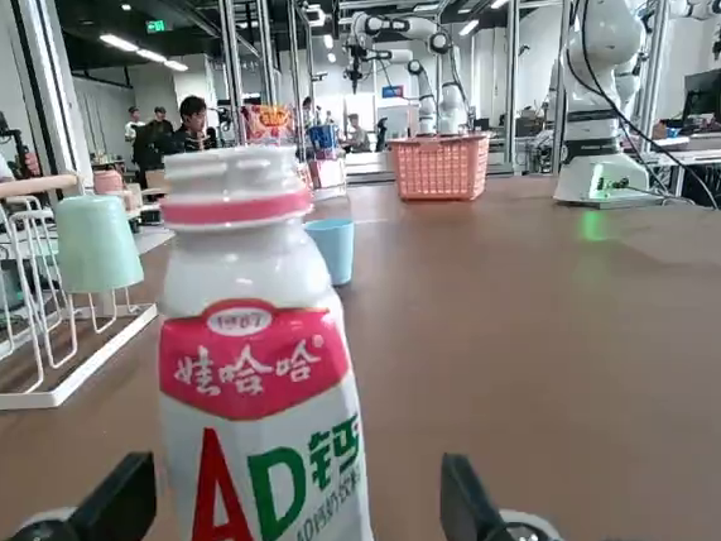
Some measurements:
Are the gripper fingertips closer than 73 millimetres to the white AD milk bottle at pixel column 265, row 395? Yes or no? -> Yes.
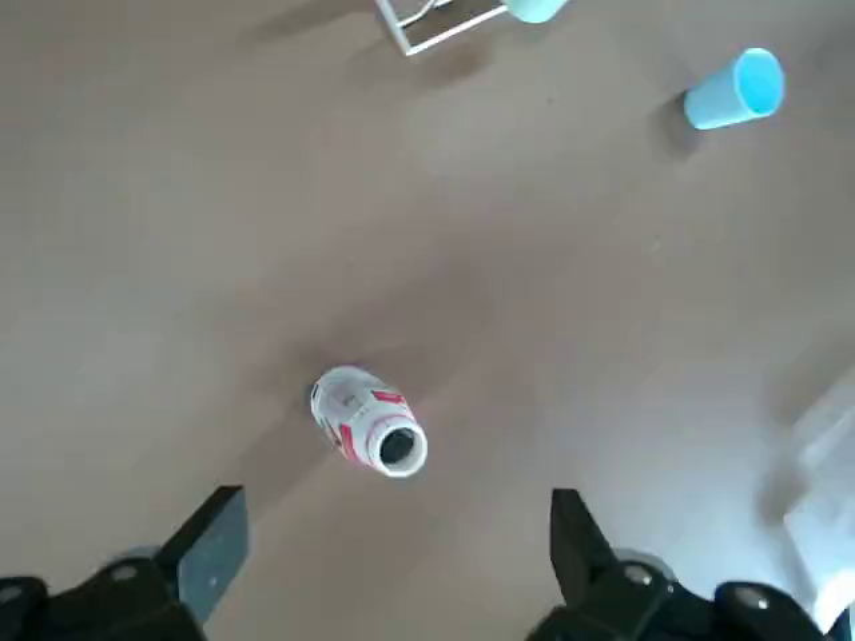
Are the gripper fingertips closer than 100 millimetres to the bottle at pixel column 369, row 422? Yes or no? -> No.
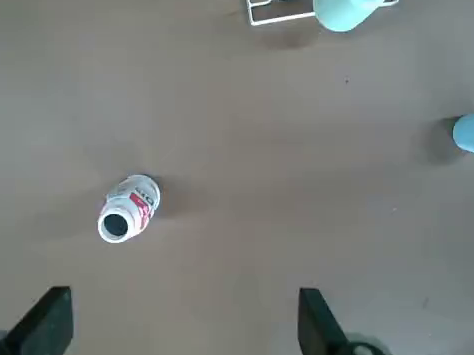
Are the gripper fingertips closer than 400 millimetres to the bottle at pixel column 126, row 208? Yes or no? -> Yes.
